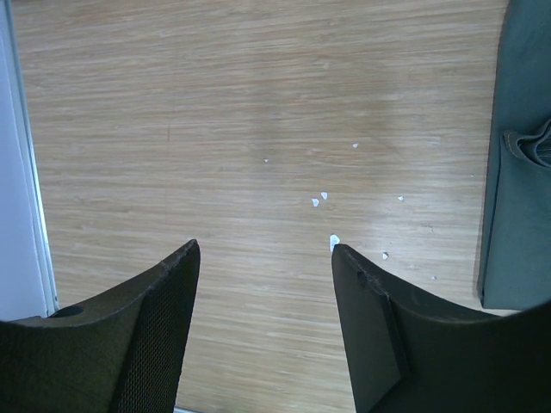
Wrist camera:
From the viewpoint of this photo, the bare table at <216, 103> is 12.5 inches away.
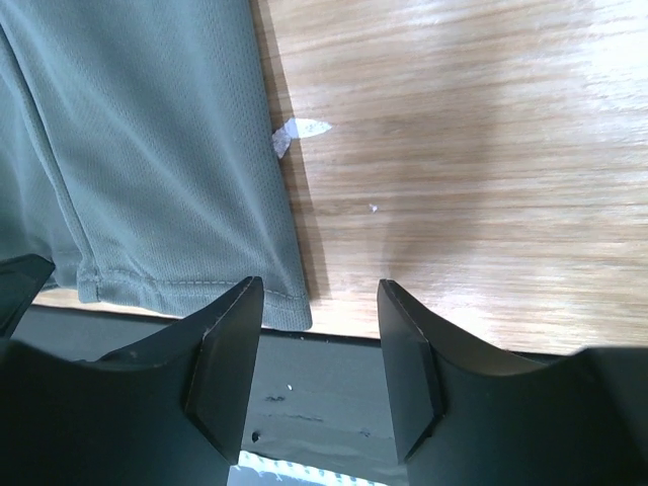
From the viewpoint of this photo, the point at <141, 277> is 8.1 inches away.
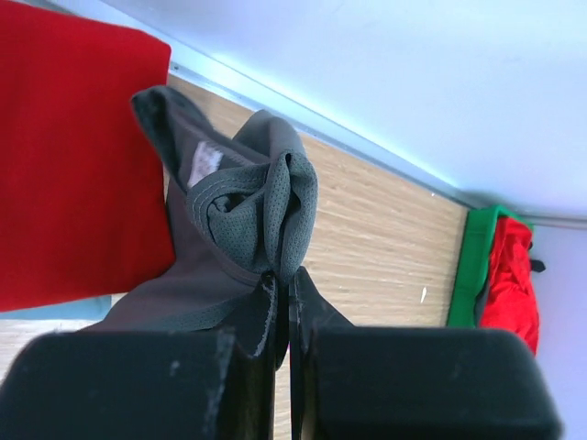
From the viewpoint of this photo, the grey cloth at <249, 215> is 5.5 inches away.
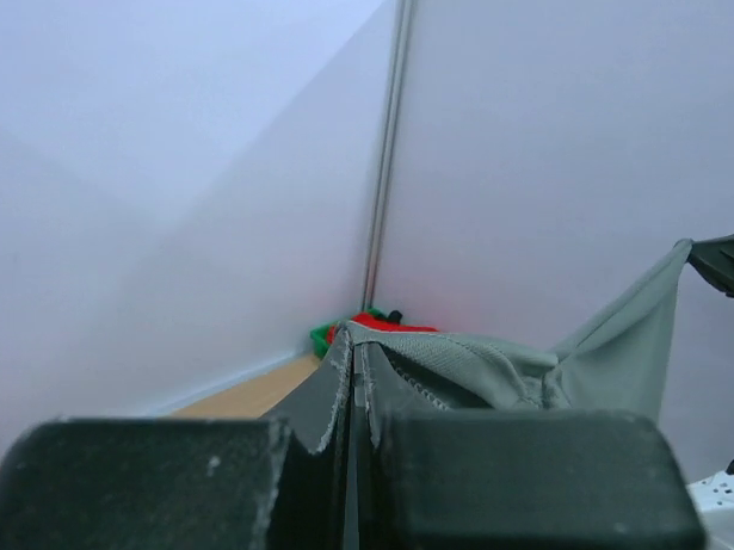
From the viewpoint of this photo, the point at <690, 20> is 28.0 inches away.
